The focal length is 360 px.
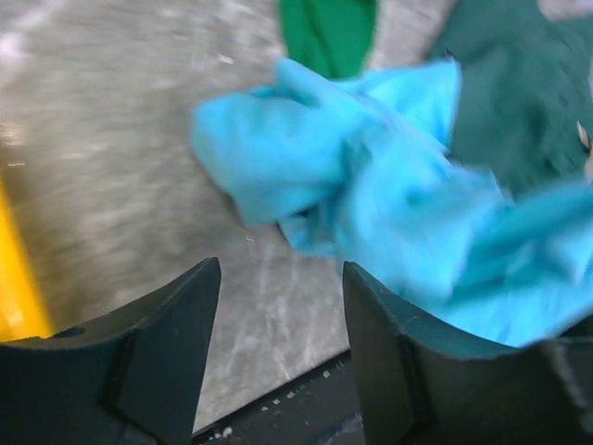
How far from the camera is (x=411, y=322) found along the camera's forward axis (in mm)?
84

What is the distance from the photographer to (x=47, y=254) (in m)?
0.205

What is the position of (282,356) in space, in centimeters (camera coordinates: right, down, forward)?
(-1.1, 10.8, 29.8)

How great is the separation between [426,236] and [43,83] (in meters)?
0.221

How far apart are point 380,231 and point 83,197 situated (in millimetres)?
171

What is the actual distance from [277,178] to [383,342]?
0.142 metres

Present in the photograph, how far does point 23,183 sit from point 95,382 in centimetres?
18.6

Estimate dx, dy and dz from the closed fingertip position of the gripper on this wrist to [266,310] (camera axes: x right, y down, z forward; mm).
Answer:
(-17, 50, 137)

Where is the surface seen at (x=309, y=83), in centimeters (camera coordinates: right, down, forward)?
(0.8, -8.4, 21.7)

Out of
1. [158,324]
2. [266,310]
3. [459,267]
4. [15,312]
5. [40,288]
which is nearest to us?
[158,324]

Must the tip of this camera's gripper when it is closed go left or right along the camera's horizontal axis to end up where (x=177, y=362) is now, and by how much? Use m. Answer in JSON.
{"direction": "left", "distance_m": 0.026}

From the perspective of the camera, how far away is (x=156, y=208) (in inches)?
9.25

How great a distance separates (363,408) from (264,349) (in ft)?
0.645

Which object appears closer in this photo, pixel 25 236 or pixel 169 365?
pixel 169 365

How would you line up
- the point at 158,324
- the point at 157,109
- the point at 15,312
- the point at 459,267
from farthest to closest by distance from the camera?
the point at 157,109, the point at 459,267, the point at 15,312, the point at 158,324

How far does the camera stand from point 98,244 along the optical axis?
0.716 feet

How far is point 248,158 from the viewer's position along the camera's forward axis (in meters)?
0.206

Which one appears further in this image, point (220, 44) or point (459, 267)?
point (220, 44)

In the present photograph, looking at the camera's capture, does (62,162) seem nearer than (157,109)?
Yes

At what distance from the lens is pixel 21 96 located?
0.632ft

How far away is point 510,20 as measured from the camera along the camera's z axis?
16.25 inches

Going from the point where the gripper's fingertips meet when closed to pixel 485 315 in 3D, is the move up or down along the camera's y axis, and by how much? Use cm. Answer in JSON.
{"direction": "down", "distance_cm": 2.7}

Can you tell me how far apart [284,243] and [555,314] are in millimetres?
180

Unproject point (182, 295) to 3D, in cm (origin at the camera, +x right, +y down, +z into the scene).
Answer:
(-3.2, 2.0, 10.2)

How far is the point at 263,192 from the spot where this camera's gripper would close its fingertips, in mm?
80

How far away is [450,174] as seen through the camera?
0.202 m

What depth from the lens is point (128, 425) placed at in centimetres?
7.2
